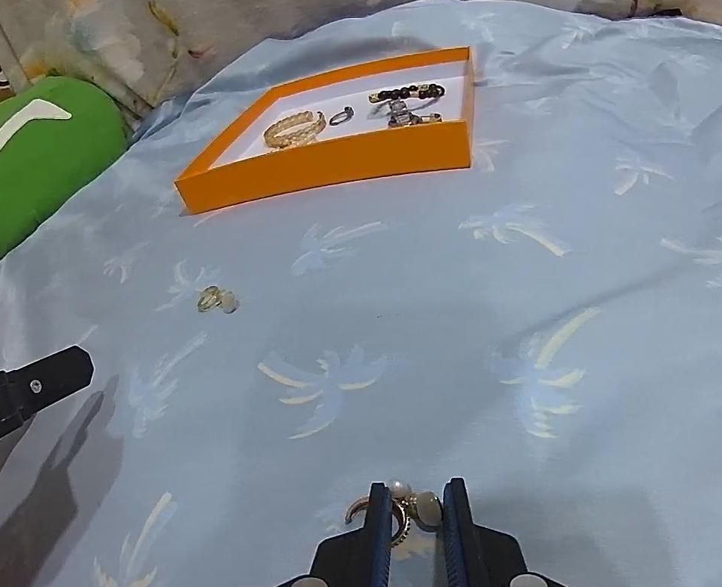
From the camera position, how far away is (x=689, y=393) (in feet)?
0.389

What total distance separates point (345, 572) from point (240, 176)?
0.276 m

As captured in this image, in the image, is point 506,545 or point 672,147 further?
point 672,147

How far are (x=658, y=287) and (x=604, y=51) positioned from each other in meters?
0.328

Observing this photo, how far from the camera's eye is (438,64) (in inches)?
16.29

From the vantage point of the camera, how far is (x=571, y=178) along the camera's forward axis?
23.6cm

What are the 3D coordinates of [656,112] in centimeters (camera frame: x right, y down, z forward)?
(21.1, -14.8, 28.3)

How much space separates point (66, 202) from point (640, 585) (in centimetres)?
65.8

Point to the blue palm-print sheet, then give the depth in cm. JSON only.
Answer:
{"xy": [643, 346], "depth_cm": 13.8}

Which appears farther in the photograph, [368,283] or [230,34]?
[230,34]

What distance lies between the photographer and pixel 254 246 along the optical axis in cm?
26.4

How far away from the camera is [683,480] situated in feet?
0.325

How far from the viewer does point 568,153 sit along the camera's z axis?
0.258 meters

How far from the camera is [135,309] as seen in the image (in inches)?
10.03

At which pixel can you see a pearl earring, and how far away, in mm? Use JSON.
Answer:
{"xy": [426, 508], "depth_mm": 117}

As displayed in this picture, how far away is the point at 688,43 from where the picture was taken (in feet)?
1.109

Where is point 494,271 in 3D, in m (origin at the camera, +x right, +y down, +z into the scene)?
(0.055, -0.010, 0.189)

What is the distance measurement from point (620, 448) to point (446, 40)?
0.434 metres

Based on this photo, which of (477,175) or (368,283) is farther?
(477,175)
